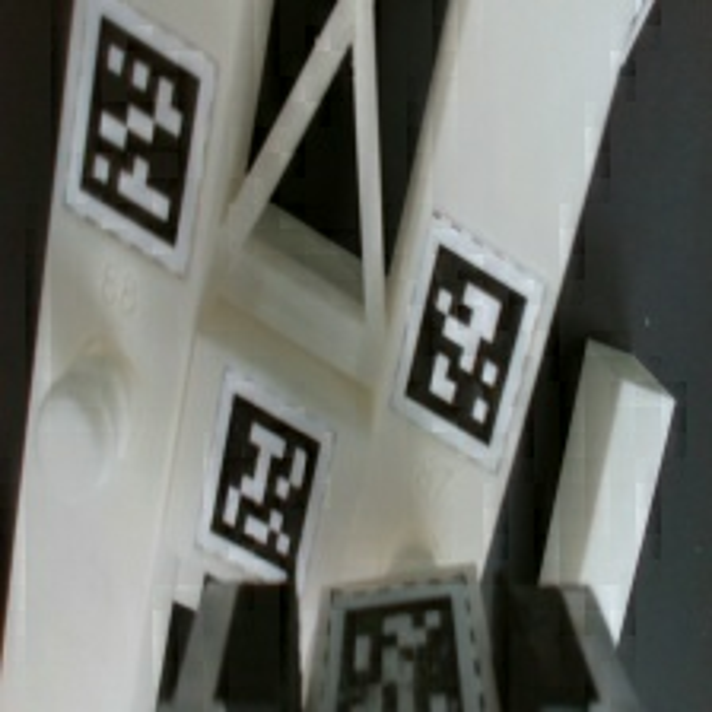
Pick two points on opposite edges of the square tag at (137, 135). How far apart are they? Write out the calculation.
Physical size ≈ 2.6 cm
Edges: (74, 128), (204, 143)
Size in pixels = √((204 - 74)² + (143 - 128)²) = 131 px
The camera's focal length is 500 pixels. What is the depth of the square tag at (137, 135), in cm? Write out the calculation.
Distance from the camera = focal length × physical size / size in pixels = 500 × 2.6 / 131 = 9.9 cm
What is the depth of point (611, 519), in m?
0.189
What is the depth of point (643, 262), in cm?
20.4
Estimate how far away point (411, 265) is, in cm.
10.5
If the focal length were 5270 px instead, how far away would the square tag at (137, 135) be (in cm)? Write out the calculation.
Distance from the camera = focal length × physical size / size in pixels = 5270 × 2.6 / 131 = 104.6 cm
